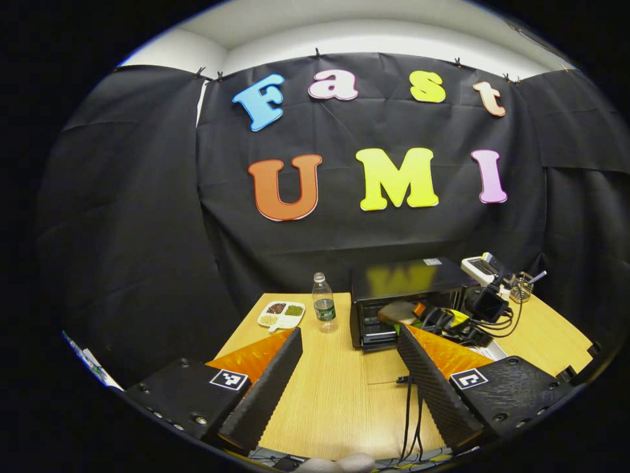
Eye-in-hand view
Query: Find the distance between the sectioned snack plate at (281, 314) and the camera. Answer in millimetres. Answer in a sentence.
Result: In this image, the depth of the sectioned snack plate at (281, 314) is roughly 645 millimetres.
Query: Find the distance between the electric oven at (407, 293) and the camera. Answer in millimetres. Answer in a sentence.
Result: In this image, the depth of the electric oven at (407, 293) is roughly 406 millimetres.
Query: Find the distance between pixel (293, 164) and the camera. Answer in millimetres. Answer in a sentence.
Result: In this image, the depth of pixel (293, 164) is roughly 815 millimetres.
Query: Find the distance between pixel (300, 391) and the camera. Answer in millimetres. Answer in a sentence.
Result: In this image, the depth of pixel (300, 391) is roughly 350 millimetres.
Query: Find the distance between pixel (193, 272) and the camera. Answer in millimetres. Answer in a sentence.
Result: In this image, the depth of pixel (193, 272) is roughly 765 millimetres.
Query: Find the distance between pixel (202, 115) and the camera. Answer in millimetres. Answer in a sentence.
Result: In this image, the depth of pixel (202, 115) is roughly 756 millimetres.
